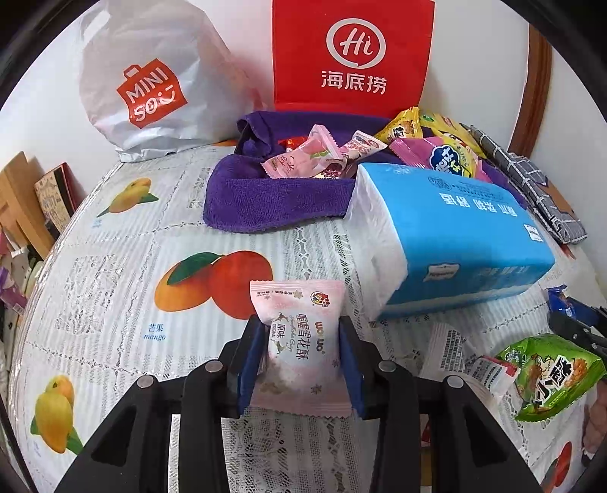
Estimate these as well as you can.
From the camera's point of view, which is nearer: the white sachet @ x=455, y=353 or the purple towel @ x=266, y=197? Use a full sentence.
Of the purple towel @ x=266, y=197 and the white sachet @ x=455, y=353, the one nearer the lens is the white sachet.
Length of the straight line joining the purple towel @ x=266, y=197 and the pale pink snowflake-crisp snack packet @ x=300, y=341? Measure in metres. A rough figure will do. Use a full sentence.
The distance separating the purple towel @ x=266, y=197 and the pale pink snowflake-crisp snack packet @ x=300, y=341 is roughly 0.10 m.
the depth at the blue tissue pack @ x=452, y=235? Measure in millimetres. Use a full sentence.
Looking through the camera, the blue tissue pack @ x=452, y=235 is about 95 mm away.
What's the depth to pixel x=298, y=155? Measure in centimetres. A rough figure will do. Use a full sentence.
The z-distance from the camera to pixel x=298, y=155 is 18 cm.
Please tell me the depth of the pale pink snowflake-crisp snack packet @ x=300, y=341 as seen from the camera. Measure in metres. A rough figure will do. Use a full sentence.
The camera sees the pale pink snowflake-crisp snack packet @ x=300, y=341 at a depth of 0.10 m.
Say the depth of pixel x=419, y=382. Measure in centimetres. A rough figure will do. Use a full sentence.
Pixel x=419, y=382 has a depth from the camera of 7 cm.
